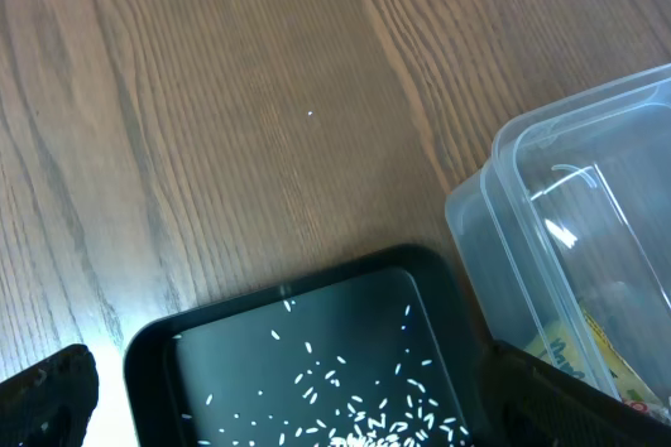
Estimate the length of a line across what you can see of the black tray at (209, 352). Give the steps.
True size ≈ 20.3 cm
Edge pixels: (130, 345), (480, 345)
Size in the image = 480 − 130 = 350 px
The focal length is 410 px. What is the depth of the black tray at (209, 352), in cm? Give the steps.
Distance = focal length × true size ÷ size in the image = 410 × 20.3 ÷ 350 = 23.8 cm
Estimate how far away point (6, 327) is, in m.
0.262
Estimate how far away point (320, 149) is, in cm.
28.3
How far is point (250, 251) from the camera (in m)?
0.271
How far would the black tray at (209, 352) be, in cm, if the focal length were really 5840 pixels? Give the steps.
Distance = focal length × true size ÷ size in the image = 5840 × 20.3 ÷ 350 = 338.7 cm
